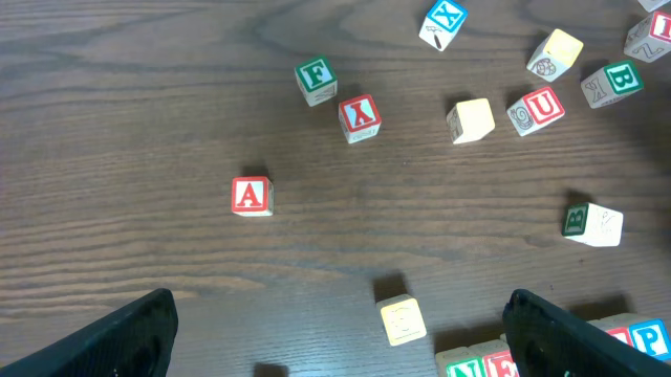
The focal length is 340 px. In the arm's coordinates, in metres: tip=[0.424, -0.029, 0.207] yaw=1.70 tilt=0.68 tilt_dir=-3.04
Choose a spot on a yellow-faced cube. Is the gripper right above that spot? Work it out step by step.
Yellow-faced cube: pixel (399, 308)
Spot straight below the gripper: (329, 279)
Offset right in the picture ~ 0.056 m
Offset up in the picture ~ -0.021 m
Picture right, in the arm's axes = (cos(yaw), sin(yaw)) = (cos(1.70), sin(1.70)) = (-0.129, 0.992)
Picture up, in the arm's axes = (-sin(yaw), cos(yaw)) = (-0.992, -0.129)
Move = offset right * picture right + offset up * picture up = 0.056 * (-0.129, 0.992) + (-0.021) * (-0.992, -0.129) = (0.014, 0.058) m
Target = tip + move = (0.424, -0.029) + (0.014, 0.058) = (0.438, 0.029) m
Length of the move = sqrt(0.014**2 + 0.058**2) = 0.060 m
Lined up (within 0.02 m)? 0.060 >= 0.02, so no
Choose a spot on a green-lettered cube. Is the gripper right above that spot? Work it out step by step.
Green-lettered cube: pixel (316, 74)
Spot straight below the gripper: (329, 279)
Offset right in the picture ~ -0.016 m
Offset up in the picture ~ 0.182 m
Picture right, in the arm's axes = (cos(yaw), sin(yaw)) = (cos(1.70), sin(1.70)) = (-0.129, 0.992)
Picture up, in the arm's axes = (-sin(yaw), cos(yaw)) = (-0.992, -0.129)
Move = offset right * picture right + offset up * picture up = -0.016 * (-0.129, 0.992) + 0.182 * (-0.992, -0.129) = (-0.178, -0.039) m
Target = tip + move = (0.424, -0.029) + (-0.178, -0.039) = (0.246, -0.068) m
Length of the move = sqrt((-0.178)**2 + (-0.039)**2) = 0.182 m
Lined up (within 0.02 m)? 0.182 >= 0.02, so no
